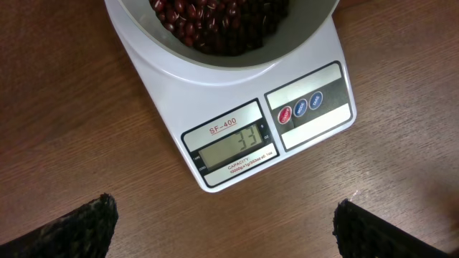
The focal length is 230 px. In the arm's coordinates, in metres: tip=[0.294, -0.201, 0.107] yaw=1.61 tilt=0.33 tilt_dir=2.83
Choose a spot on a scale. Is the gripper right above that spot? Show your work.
Scale: at (246, 117)
Going straight down, the gripper lands at: (214, 153)
Error right in the picture: about 0.025 m
Error up in the picture: about 0.030 m
Picture right, in the arm's axes = (cos(yaw), sin(yaw)) = (cos(1.61), sin(1.61)) = (-0.039, 0.999)
Picture up, in the arm's axes = (-sin(yaw), cos(yaw)) = (-0.999, -0.039)
Move = error right * picture right + error up * picture up = 0.025 * (-0.039, 0.999) + 0.030 * (-0.999, -0.039) = (-0.031, 0.024) m
Goal = tip + move = (0.294, -0.201) + (-0.031, 0.024) = (0.263, -0.177) m
Length of the move = sqrt((-0.031)^2 + 0.024^2) = 0.039 m
Lined up (within 0.02 m)? 0.039 >= 0.02, so no
